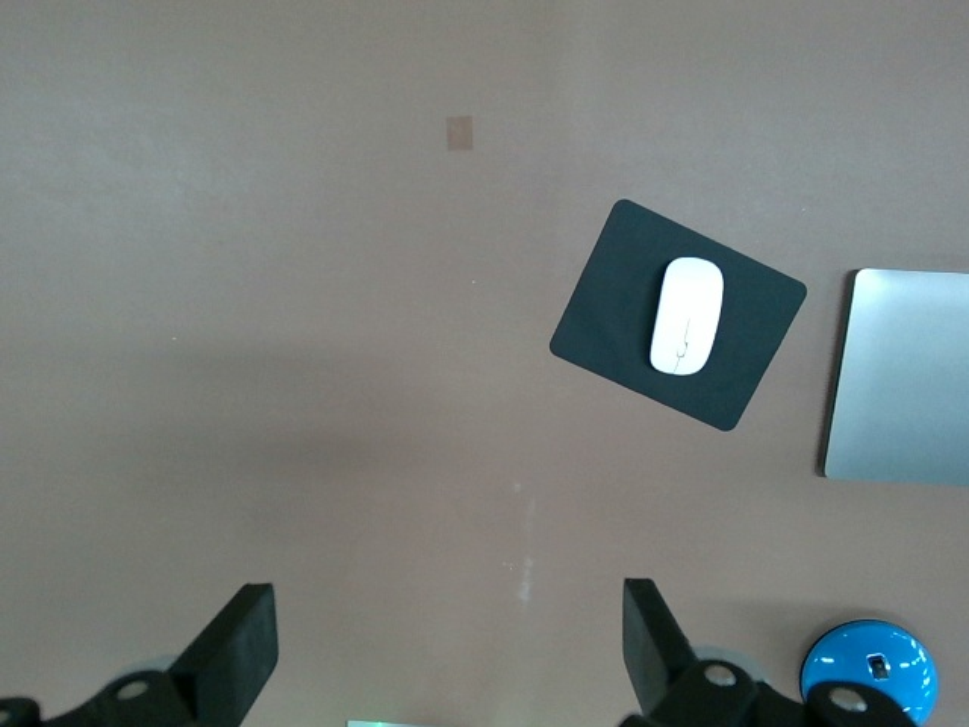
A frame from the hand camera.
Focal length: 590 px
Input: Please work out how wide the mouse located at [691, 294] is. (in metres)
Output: 0.060m.
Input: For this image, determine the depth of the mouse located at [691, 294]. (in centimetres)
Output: 55.8cm.
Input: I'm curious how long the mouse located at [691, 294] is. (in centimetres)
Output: 11.3cm.
